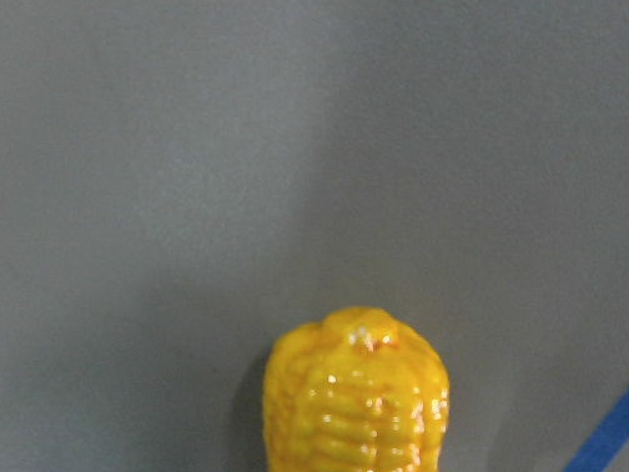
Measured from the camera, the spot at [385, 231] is 0.143 m away.
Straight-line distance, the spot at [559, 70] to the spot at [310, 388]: 0.093 m.
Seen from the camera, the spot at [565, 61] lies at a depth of 0.135 m.
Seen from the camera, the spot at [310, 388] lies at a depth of 0.118 m.
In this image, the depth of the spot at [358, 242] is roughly 0.143 m.
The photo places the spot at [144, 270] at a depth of 0.146 m.
